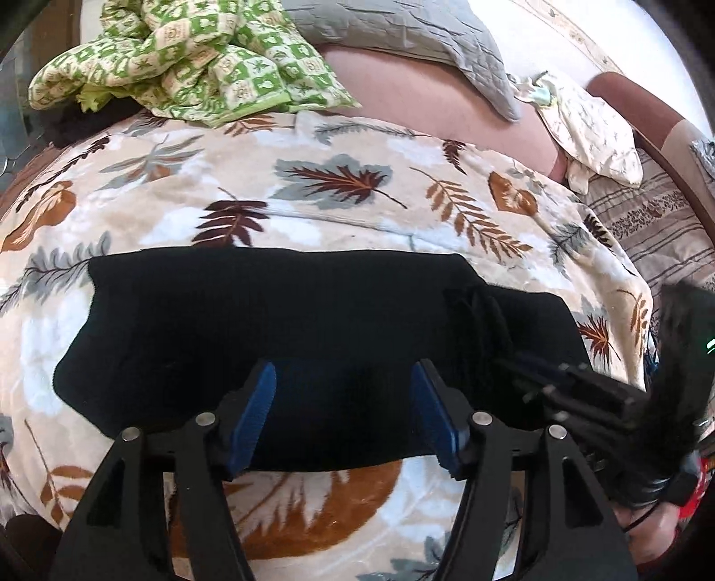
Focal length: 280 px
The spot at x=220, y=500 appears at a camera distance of 4.5 cm.
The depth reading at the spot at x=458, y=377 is 16.2 cm.
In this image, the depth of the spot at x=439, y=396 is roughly 8.6 cm.
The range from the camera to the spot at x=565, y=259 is 33.3 cm.
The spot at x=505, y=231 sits 32.9 cm from the camera.
